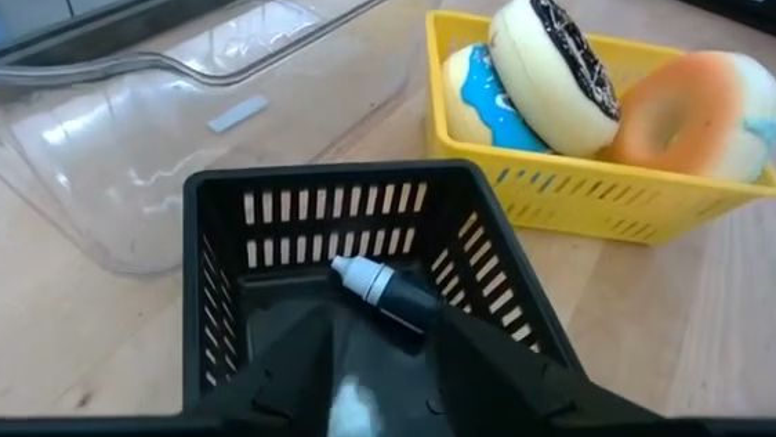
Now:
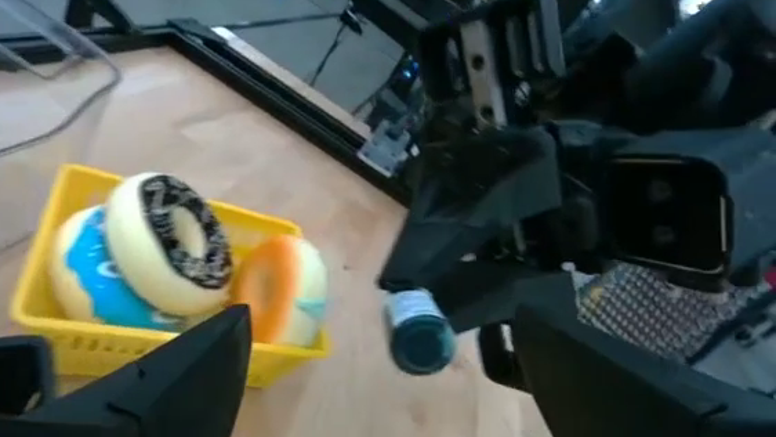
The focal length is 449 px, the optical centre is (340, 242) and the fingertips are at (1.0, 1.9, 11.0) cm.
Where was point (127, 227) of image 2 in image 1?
[529, 46]
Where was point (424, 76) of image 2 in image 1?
out of view
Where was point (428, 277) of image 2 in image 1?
out of view
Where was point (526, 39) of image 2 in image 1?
out of view
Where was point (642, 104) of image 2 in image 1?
out of view
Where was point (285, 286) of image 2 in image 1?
[717, 108]
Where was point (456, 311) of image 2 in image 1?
out of view
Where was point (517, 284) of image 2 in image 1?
out of view
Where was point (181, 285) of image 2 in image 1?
[590, 111]
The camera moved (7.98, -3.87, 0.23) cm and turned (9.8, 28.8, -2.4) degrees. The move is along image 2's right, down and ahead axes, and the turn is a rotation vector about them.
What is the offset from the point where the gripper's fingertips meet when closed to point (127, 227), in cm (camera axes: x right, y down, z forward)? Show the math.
Same point in image 1: (529, 46)
Lens distortion: small
With the camera's turn undone = (529, 46) rotated by (-9.8, -28.8, 2.4) degrees = (295, 146)
Disparity in x = 295 - 127 = 168 px
Pixels from centre = 295 - 340 = -45 px
Depth = (focal length × move right - pixels from centre × move ahead) / disparity = (449 × 7.98 - (-45) × 0.23) / 168 = (3583.02 - (-10.35)) / 168 = 3593.37 / 168 = 21.4 cm
Right of the camera = (x - centre x) × depth / focal length = (127 - 340) × 21.4 / 449 = -10.2 cm
Down from the camera = (y - centre y) × depth / focal length = (227 - 242) × 21.4 / 449 = -0.7 cm
Offset = (right, down, depth) - fingertips = (-10.2, -0.7, 21.4) - (1.0, 1.9, 11.0) = (-11.2, -2.6, 10.4) cm
Between the fingers? no
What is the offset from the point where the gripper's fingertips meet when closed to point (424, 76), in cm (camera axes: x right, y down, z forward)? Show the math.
Same point in image 1: out of view, so can't triangulate
Depth ≈ 19.6 cm
Right of the camera = (x - centre x) × depth / focal length = (424 - 340) × 19.6 / 449 = 3.7 cm
Down from the camera = (y - centre y) × depth / focal length = (76 - 242) × 19.6 / 449 = -7.2 cm
Offset = (right, down, depth) - fingertips = (3.7, -7.2, 19.6) - (1.0, 1.9, 11.0) = (2.7, -9.1, 8.6) cm
Between the fingers? no
